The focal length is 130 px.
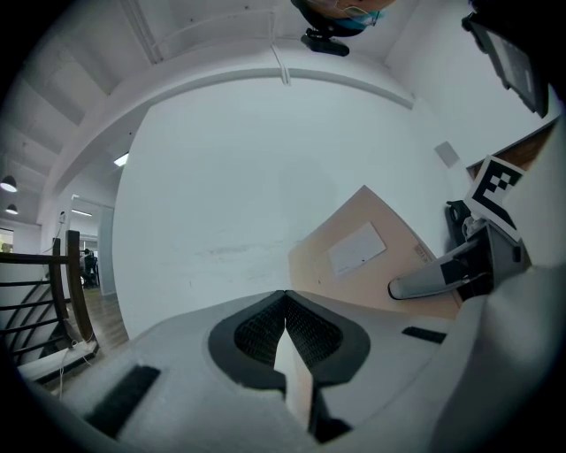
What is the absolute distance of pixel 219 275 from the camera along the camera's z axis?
0.435 m

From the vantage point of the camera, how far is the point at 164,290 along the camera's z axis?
405 mm

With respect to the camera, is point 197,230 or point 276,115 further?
point 276,115

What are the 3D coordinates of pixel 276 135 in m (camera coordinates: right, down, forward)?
(-0.030, -0.408, 0.540)

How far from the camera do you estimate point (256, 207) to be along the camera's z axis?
0.482m

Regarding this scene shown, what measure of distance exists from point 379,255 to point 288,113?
0.754m

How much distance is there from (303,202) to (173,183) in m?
0.565

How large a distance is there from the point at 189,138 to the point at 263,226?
588 mm

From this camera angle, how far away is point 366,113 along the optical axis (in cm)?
62.9

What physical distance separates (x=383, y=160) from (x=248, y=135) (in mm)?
690

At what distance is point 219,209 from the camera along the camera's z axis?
1.549ft

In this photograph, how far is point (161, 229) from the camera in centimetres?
44.1

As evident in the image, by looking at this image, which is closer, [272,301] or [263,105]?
[272,301]

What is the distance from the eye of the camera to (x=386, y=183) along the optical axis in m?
0.545

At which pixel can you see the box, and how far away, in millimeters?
(372, 257), 153 millimeters

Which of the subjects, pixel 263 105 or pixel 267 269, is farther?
pixel 263 105

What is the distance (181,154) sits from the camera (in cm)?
49.7

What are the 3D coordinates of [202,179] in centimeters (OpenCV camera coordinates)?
(-32.9, -19.1, 48.6)
